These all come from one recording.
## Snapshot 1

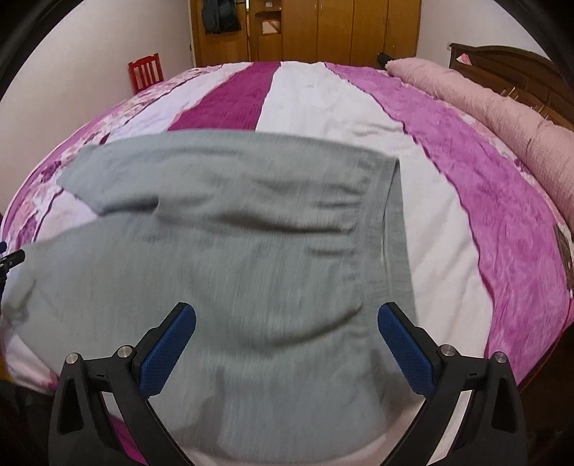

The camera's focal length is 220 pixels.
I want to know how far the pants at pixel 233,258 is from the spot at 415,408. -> approximately 18.2 centimetres
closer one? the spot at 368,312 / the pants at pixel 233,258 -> the spot at 368,312
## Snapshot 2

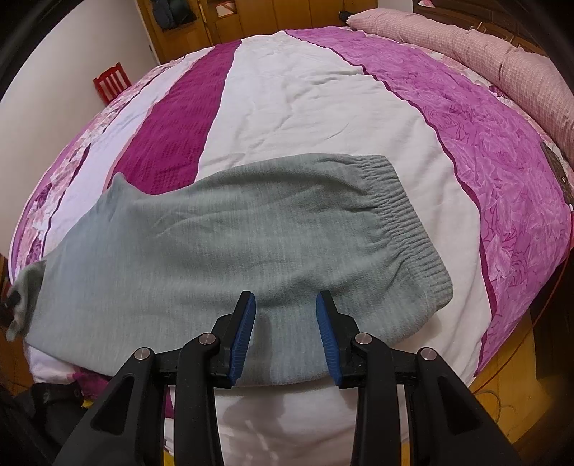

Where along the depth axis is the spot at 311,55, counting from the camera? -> approximately 40.7 centimetres
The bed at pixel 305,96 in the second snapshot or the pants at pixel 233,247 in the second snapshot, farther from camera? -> the bed
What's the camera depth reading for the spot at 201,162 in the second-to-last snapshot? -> approximately 23.9 centimetres
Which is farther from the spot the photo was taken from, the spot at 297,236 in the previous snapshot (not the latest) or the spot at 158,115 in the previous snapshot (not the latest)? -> the spot at 158,115 in the previous snapshot (not the latest)
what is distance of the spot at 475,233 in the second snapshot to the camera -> approximately 14.2 centimetres
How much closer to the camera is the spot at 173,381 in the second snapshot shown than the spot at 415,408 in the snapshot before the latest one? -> 3.8 centimetres
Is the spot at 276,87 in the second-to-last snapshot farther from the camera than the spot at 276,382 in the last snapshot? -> yes
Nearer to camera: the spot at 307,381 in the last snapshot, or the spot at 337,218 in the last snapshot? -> the spot at 307,381 in the last snapshot
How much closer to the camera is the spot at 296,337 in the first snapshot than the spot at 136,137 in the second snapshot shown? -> 16.4 centimetres
